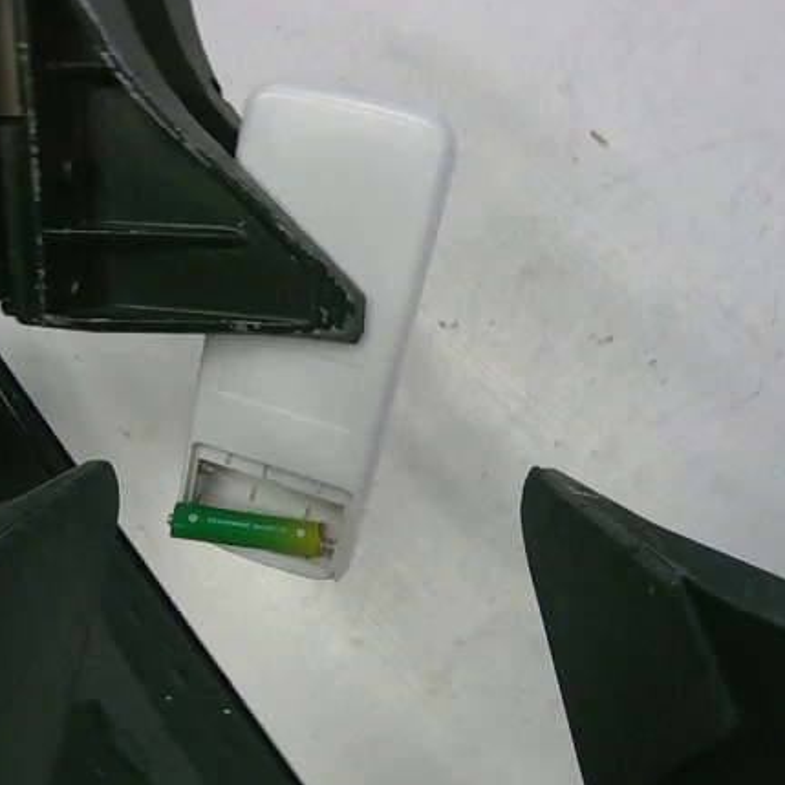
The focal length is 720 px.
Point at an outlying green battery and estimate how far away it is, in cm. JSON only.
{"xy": [288, 537], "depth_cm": 20.1}
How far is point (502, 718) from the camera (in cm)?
34.0
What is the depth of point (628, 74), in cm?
39.0
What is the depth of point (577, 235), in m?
0.379
